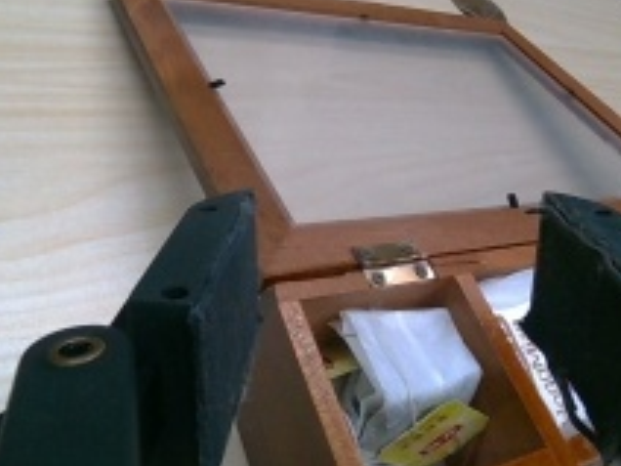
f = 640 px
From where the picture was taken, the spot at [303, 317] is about 16.6 cm away.
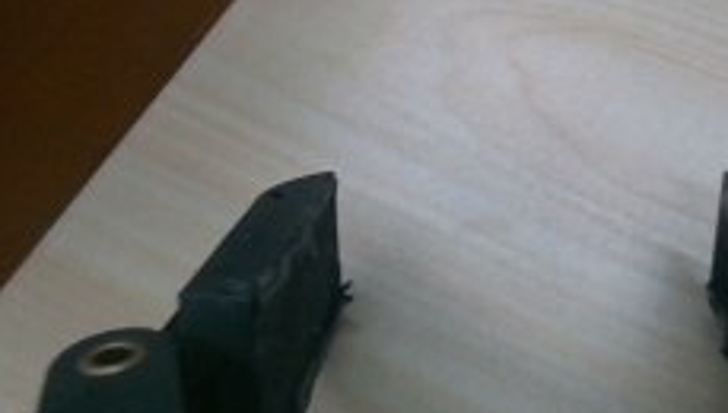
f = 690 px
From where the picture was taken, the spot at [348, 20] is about 13.4 cm away.
